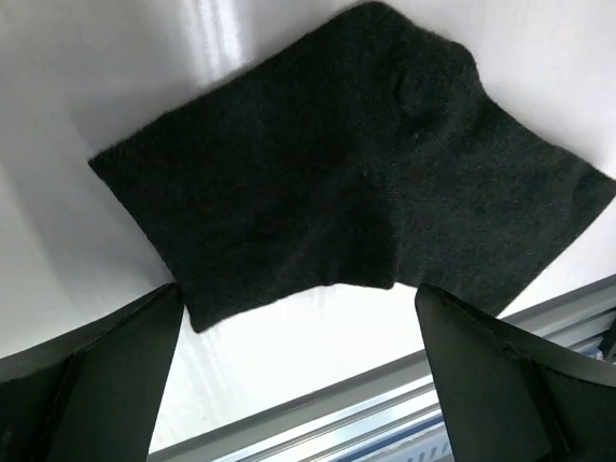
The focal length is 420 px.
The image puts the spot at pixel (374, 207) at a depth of 15.2 cm.
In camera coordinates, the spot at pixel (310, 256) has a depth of 15.9 cm.
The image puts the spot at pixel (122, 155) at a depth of 11.6 cm.
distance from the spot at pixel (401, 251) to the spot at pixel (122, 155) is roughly 10.8 cm
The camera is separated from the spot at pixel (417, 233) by 17.1 cm.
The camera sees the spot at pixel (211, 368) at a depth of 18.0 cm.
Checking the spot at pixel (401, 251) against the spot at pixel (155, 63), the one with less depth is the spot at pixel (155, 63).
